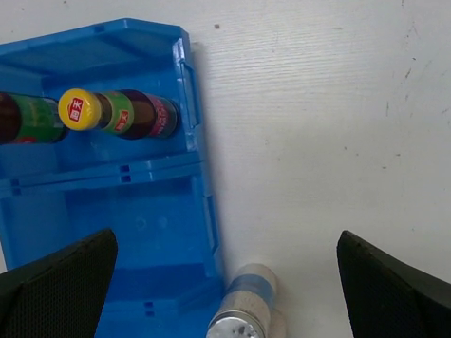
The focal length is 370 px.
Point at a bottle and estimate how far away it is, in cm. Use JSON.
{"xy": [132, 115], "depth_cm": 35.5}
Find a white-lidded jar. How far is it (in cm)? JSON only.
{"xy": [237, 331], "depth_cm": 35.6}
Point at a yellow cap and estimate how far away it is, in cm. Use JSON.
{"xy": [80, 108], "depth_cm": 29.7}
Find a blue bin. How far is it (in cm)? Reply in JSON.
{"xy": [118, 58], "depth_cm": 45.5}
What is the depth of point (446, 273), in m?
0.459
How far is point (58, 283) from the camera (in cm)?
10.4
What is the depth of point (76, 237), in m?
0.534
